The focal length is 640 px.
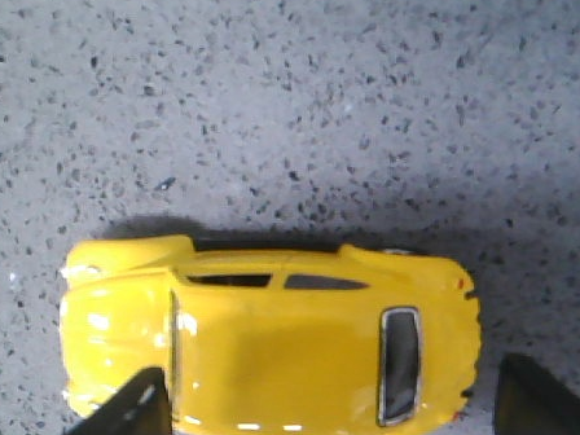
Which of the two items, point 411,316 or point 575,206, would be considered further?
point 575,206

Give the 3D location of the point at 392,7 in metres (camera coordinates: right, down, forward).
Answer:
(0.026, -0.054, 0.164)

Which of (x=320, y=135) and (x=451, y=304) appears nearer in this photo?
(x=451, y=304)

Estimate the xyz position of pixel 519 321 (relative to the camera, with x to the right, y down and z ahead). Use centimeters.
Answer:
(6.0, 2.7, 16.4)

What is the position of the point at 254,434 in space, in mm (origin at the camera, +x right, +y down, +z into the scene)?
(-8, 47, 139)

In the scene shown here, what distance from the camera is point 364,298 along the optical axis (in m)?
0.138

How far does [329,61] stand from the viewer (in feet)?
0.550

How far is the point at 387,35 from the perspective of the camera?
0.165 meters

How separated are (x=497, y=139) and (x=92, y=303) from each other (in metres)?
0.108

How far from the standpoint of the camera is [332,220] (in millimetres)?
170

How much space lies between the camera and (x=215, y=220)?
0.175m

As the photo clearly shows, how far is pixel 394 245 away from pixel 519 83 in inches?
2.05

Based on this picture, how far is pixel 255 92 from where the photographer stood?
171 mm

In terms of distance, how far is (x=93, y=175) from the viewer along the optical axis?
179 mm

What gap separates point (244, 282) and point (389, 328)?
0.109 feet

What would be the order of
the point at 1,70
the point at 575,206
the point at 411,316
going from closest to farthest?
the point at 411,316 → the point at 575,206 → the point at 1,70

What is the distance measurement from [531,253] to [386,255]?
1.63 inches

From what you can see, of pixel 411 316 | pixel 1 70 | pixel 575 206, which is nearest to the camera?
pixel 411 316

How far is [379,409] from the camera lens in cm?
13.7

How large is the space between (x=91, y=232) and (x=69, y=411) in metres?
0.051

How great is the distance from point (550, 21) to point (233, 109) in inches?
3.30

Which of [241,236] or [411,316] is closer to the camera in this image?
[411,316]

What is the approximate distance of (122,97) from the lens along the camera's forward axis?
176 millimetres
